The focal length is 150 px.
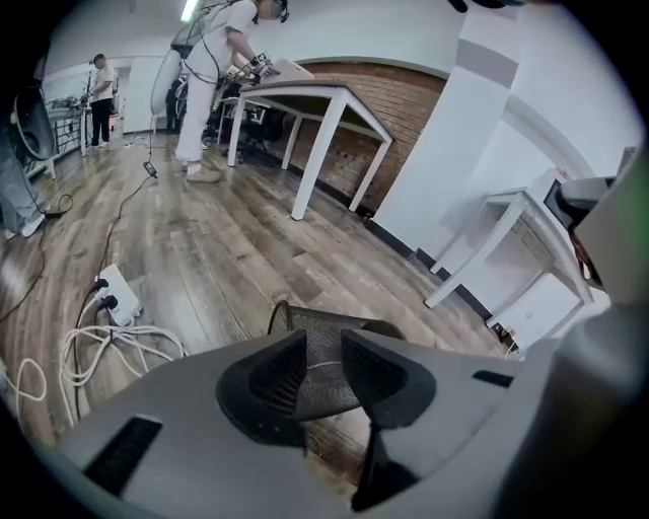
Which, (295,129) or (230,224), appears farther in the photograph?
(295,129)

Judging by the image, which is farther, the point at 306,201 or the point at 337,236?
the point at 337,236

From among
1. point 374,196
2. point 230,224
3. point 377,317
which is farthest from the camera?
point 374,196

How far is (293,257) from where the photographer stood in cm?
64.4

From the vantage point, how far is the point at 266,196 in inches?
39.98

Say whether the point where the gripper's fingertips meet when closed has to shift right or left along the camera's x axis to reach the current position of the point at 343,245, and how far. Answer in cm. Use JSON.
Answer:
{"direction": "right", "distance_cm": 10.9}

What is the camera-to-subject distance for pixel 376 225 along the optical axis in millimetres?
1152

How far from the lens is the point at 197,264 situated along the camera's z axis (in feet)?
1.43

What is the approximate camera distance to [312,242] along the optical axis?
2.561ft

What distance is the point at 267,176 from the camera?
1.36 metres

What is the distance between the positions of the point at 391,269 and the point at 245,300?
31.75 inches

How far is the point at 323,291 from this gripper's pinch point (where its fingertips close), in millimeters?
462

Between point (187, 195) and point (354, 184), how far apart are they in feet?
4.39

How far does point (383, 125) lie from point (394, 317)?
1.16 metres

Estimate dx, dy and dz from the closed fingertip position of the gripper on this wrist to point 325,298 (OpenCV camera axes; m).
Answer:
(0.000, 0.096, 0.434)

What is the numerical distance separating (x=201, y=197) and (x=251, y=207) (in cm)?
32.1

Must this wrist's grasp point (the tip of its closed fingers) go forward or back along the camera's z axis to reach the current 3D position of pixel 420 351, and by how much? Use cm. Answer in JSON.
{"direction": "back", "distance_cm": 5.2}

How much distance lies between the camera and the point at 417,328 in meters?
0.59

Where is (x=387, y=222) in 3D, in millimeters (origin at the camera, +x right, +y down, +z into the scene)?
(495, -267, 1099)

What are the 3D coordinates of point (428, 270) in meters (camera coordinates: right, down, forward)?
(0.863, 0.104, 1.106)

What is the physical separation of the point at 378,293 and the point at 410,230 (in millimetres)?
621

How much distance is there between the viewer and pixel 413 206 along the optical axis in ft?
3.12

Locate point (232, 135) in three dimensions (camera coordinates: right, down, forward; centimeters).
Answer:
(-85.3, -115.9, 109.3)

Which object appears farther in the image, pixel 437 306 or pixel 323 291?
pixel 437 306

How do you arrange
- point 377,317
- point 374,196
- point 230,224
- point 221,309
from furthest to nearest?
point 374,196
point 230,224
point 377,317
point 221,309

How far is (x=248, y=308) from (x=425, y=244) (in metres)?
1.30

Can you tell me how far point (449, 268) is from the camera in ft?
3.39
